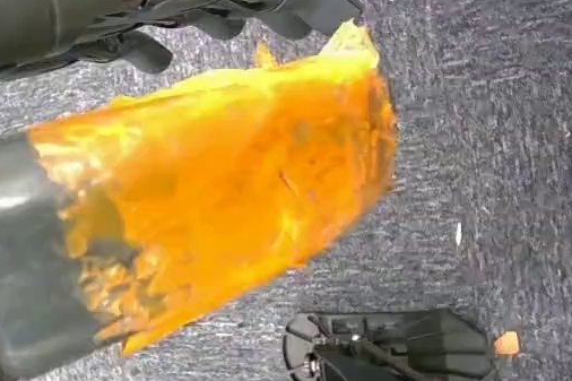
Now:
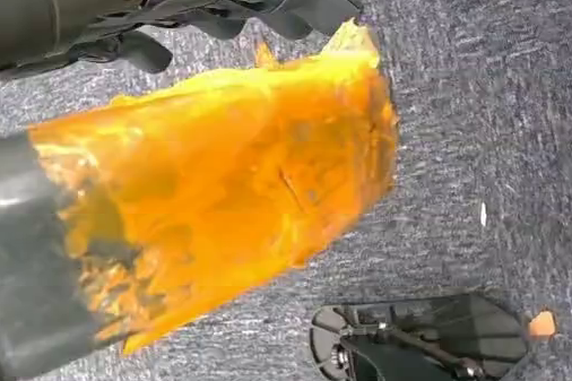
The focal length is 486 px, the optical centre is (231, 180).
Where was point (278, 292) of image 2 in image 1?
[254, 297]
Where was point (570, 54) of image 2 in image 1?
[551, 84]
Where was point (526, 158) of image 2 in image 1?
[502, 182]
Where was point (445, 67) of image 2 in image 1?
[432, 87]
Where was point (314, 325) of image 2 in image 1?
[288, 331]
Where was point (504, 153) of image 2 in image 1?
[482, 175]
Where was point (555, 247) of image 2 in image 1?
[524, 269]
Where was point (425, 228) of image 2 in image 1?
[402, 244]
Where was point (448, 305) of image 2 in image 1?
[419, 320]
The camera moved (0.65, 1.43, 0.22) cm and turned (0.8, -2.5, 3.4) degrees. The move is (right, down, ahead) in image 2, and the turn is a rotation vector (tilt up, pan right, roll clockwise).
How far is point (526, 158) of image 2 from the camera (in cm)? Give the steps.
Match in image 1: (502, 182)
Lens distortion: small
Without the rotation = (502, 182) rotated by (-0.8, 2.5, -3.4) degrees = (530, 172)
Parallax in y = 172 − 158 = 14 px
Pixels from centre = 172 − 180 = -8 px
Depth = (focal length × move down − pixels from centre × move ahead) / parallax = (486 × 1.43 − (-8) × 0.22) / 14 = (694.98 − (-1.76)) / 14 = 696.74 / 14 = 49.8 cm
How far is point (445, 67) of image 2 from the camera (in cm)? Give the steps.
Match in image 1: (432, 87)
Lens distortion: small
Without the rotation = (432, 87) rotated by (-0.8, 2.5, -3.4) degrees = (451, 80)
Parallax in y = 80 − 67 = 13 px
Pixels from centre = 80 − 180 = -100 px
Depth = (focal length × move down − pixels from centre × move ahead) / parallax = (486 × 1.43 − (-100) × 0.22) / 13 = (694.98 − (-22)) / 13 = 716.98 / 13 = 55.2 cm
